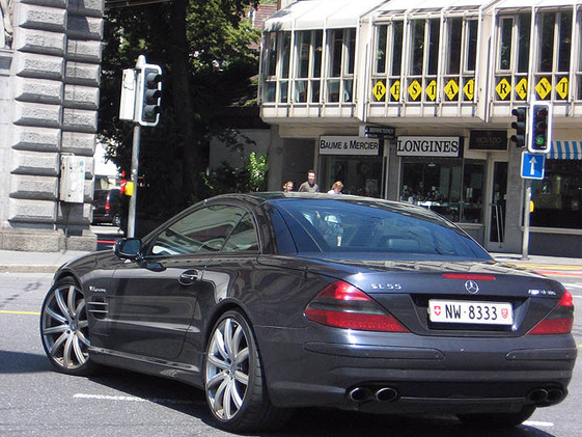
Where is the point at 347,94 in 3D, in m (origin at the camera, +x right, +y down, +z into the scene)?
(1.89, -4.17, 35.82)

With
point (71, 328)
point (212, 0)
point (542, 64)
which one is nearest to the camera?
point (71, 328)

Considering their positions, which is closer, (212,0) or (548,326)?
(548,326)

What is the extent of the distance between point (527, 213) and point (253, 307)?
21.6 meters

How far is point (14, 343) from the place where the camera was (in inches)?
367

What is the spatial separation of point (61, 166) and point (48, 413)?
1487cm

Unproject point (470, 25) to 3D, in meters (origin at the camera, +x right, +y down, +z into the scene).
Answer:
(5.53, -5.94, 32.69)

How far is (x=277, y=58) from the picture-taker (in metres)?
37.8

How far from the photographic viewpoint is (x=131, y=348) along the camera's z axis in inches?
278

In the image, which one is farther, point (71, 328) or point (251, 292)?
point (71, 328)

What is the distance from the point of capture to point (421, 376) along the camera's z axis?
5.35m

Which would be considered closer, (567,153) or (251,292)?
(251,292)

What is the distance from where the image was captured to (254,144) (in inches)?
1612

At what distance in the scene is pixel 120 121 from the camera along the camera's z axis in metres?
35.7

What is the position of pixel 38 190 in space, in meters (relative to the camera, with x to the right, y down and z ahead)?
(-4.88, -0.54, 20.47)

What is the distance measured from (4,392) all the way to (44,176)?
14.1 meters

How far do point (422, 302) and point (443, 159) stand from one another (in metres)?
30.2

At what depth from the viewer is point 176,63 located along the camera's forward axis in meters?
34.0

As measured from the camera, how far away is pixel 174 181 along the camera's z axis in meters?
35.9

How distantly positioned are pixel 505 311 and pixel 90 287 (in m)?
3.21

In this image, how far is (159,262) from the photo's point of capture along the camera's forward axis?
704 cm

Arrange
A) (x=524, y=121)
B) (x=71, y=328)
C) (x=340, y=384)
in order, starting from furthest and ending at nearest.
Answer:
(x=524, y=121)
(x=71, y=328)
(x=340, y=384)

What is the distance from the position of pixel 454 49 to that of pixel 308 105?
19.4 ft
